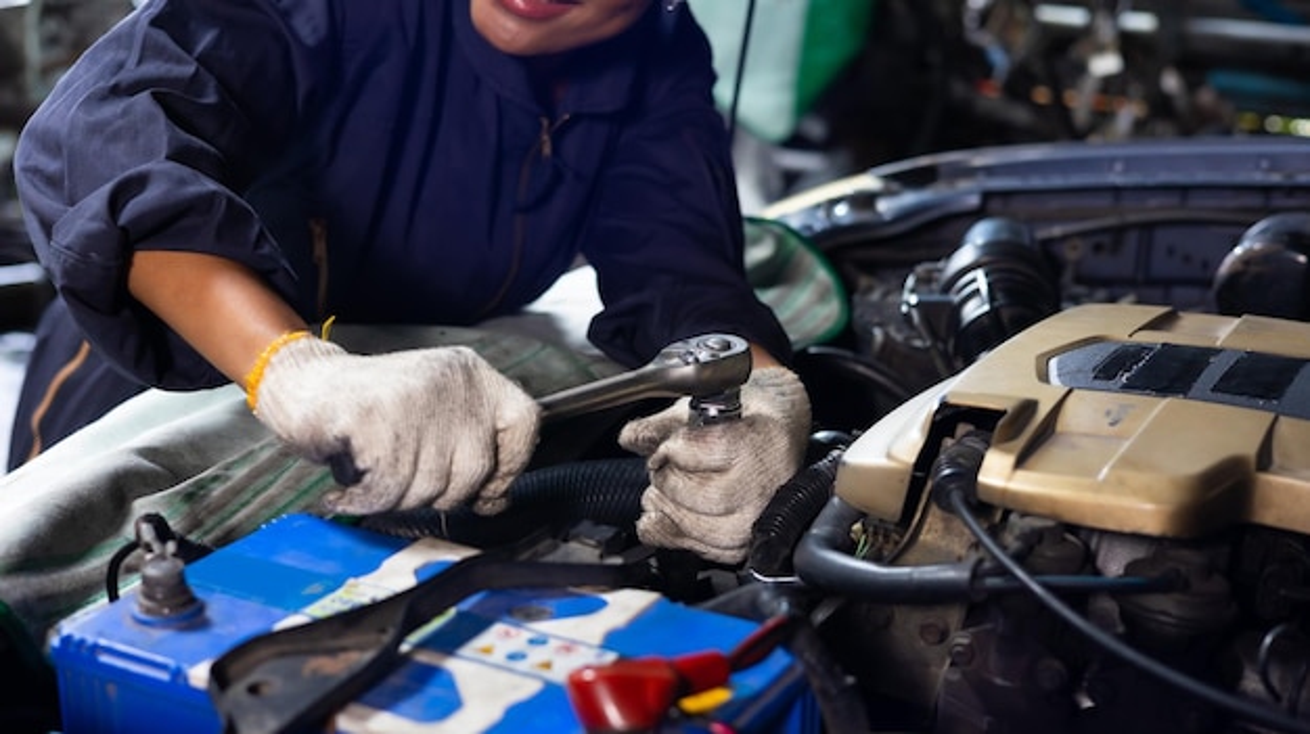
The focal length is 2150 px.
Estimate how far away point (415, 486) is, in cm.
122.8
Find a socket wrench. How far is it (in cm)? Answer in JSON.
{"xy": [658, 377], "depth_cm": 127.3}
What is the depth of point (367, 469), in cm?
121.7
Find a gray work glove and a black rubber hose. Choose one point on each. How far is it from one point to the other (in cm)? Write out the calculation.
Gray work glove: pixel (400, 423), depth ≈ 121.6 cm
Black rubber hose: pixel (534, 505), depth ≈ 134.2 cm
Gap across the image ≈ 8.8 cm
Depth gap = 134.2 − 121.6 = 12.6 cm
Distance = √(gap across the image² + depth gap²) = √(8.8² + 12.6²) = 15.4 cm
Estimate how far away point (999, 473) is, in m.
1.175
